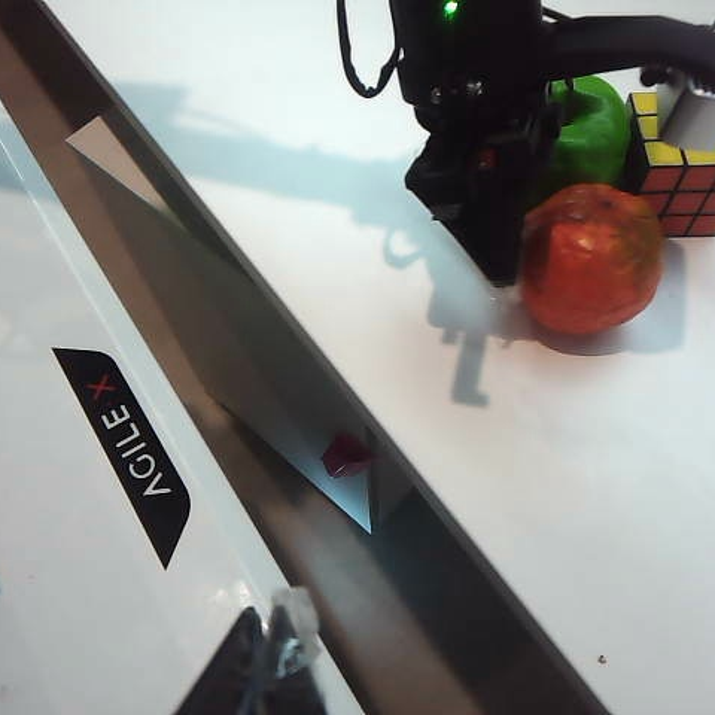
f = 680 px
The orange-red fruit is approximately 6.7 cm in width.
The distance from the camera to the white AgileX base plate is 36.3 cm.
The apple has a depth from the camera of 35.5 cm.
